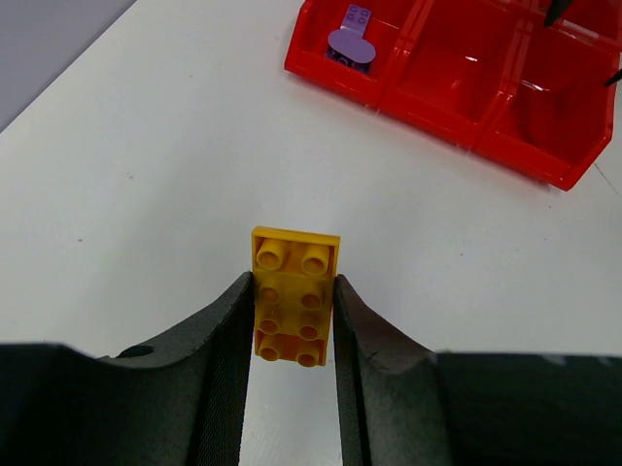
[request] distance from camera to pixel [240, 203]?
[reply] 40.3 centimetres or so.
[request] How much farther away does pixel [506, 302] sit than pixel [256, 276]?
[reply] By about 25.8 centimetres.
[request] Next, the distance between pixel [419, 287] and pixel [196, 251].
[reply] Straight line: 23.0 centimetres.
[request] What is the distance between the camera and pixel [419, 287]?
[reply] Close to 39.4 centimetres.
